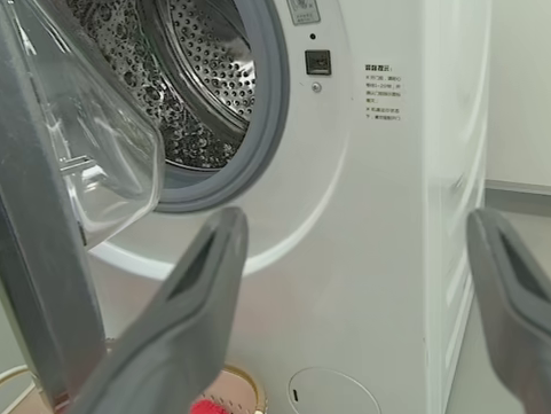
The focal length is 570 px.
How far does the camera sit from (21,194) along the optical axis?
26.7 cm

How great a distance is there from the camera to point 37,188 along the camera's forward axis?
272 millimetres

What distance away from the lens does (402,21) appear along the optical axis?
403 mm

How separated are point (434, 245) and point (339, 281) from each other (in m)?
0.096

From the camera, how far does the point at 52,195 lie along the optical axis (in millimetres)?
276

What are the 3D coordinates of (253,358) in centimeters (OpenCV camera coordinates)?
(-2.4, 16.6, 61.8)

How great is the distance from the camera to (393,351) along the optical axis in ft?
1.761

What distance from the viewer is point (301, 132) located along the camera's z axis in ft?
1.634

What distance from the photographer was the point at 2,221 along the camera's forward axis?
26.6cm

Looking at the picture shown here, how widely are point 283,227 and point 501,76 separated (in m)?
0.599

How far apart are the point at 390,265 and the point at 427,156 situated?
4.30 inches

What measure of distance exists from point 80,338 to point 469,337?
61.4cm

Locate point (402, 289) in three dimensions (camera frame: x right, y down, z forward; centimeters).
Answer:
(11.5, 7.5, 50.1)

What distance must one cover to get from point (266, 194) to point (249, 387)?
0.194 m

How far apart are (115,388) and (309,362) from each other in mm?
538

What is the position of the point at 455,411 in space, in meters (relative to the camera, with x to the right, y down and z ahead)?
(0.223, 0.255, 0.677)

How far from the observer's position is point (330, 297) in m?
0.540

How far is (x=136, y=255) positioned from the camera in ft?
2.053
